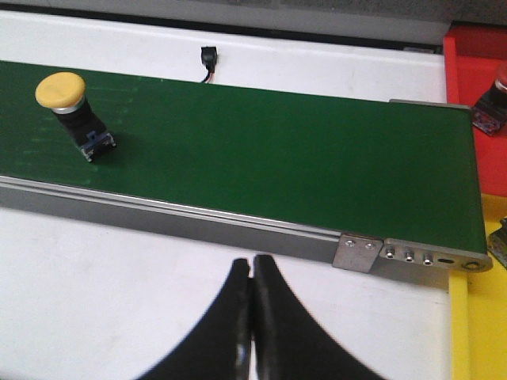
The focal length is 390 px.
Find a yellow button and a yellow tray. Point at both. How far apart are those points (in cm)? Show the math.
Yellow button: at (60, 89), depth ≈ 30.5 cm
Yellow tray: at (459, 324), depth ≈ 30.8 cm
Difference across the image ≈ 36.2 cm
Depth difference = 30.8 - 30.5 = 0.3 cm
Distance = √(difference across the image² + depth difference²) = √(36.2² + 0.3²) = 36.2 cm
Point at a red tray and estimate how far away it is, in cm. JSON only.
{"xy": [463, 55], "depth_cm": 50.9}
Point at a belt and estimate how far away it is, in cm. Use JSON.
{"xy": [277, 151], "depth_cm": 35.8}
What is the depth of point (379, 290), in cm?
35.4
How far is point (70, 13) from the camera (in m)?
0.61
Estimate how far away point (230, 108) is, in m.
0.39
